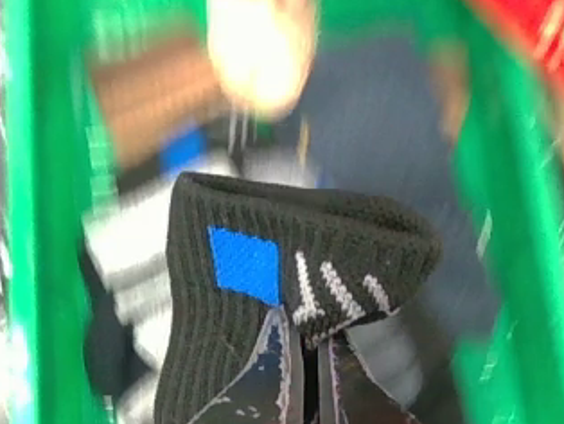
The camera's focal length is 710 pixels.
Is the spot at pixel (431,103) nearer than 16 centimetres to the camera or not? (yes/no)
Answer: No.
